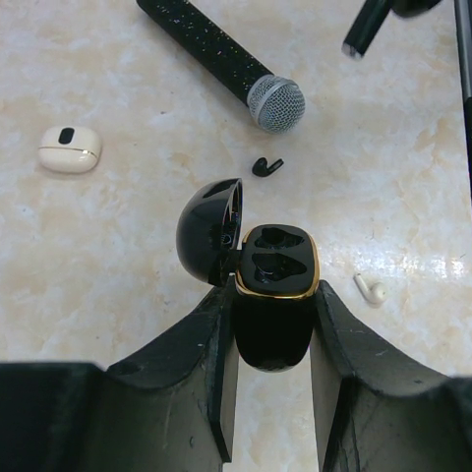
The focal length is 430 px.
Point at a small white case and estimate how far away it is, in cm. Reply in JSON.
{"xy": [71, 143], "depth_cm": 38.3}
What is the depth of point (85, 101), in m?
0.429
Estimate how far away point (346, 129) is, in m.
0.422
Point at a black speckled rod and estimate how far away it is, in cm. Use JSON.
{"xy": [215, 49], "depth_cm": 41.0}
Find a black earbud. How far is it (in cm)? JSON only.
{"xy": [262, 169], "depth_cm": 39.4}
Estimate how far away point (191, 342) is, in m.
0.089
